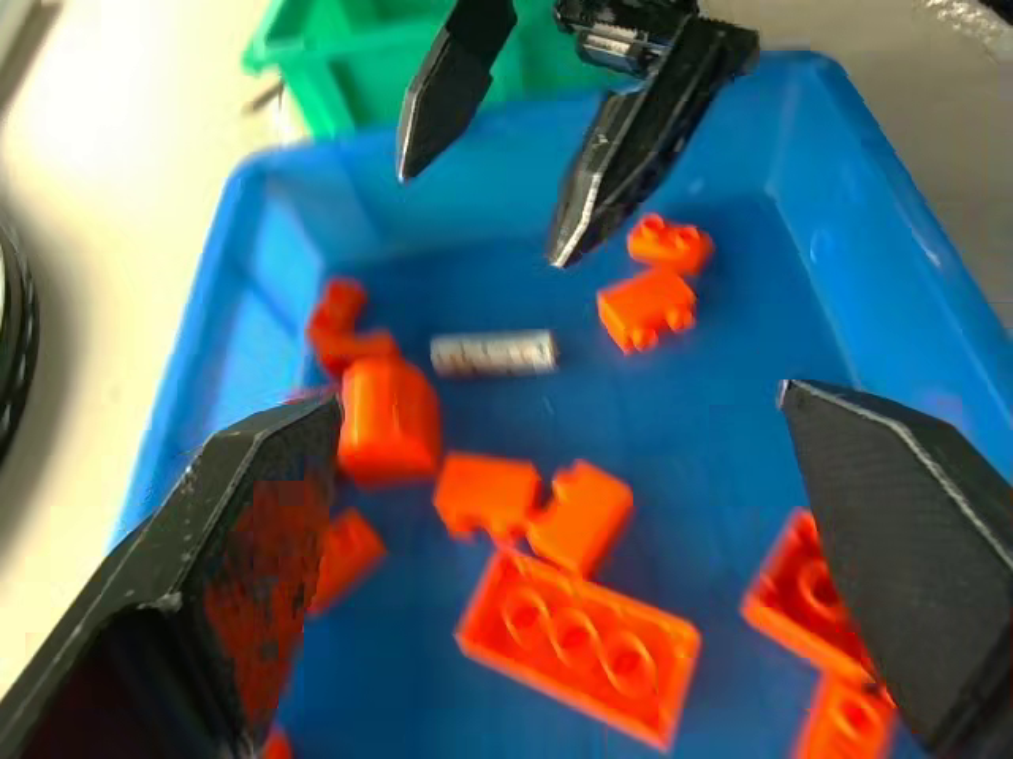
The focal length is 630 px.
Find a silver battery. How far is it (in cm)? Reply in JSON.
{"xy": [494, 351], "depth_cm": 23.2}
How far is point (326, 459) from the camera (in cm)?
9.2
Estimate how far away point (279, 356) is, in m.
0.243
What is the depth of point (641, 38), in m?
0.192
